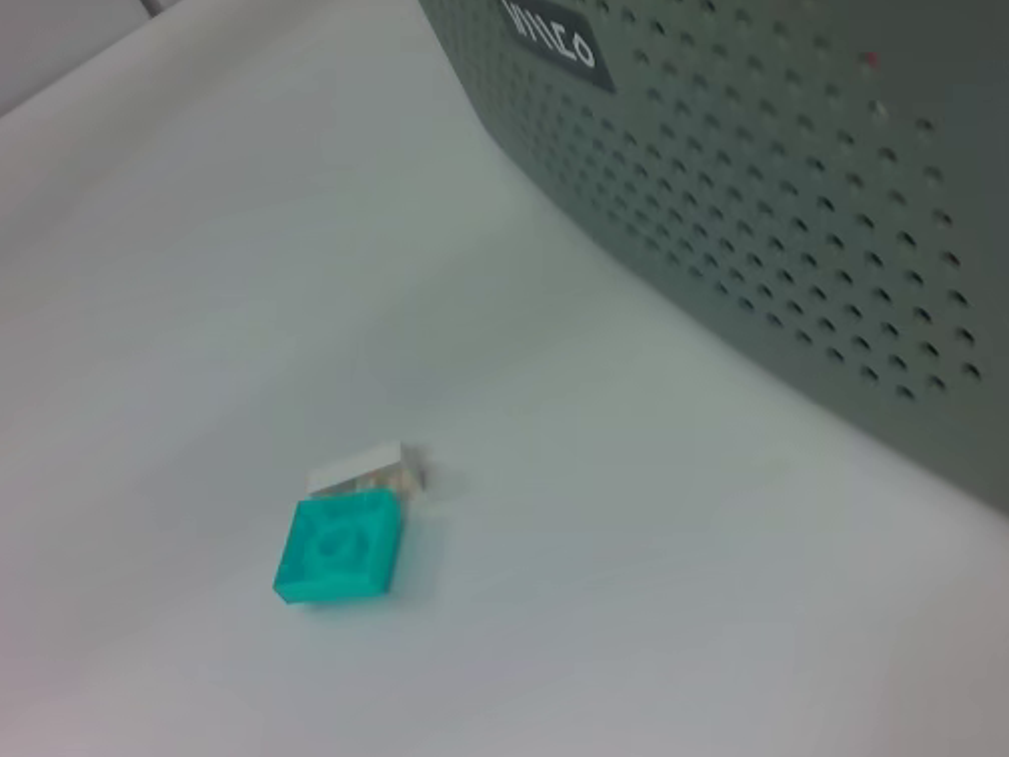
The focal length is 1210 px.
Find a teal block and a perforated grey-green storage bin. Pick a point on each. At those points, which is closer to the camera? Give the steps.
Teal block: pixel (341, 541), depth ~ 35.0 cm
Perforated grey-green storage bin: pixel (817, 107), depth ~ 22.1 cm
Comparison: 22.1 < 35.0
Closer to the camera: perforated grey-green storage bin
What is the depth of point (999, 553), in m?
0.279
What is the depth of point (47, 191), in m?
0.608
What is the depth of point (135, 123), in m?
0.617
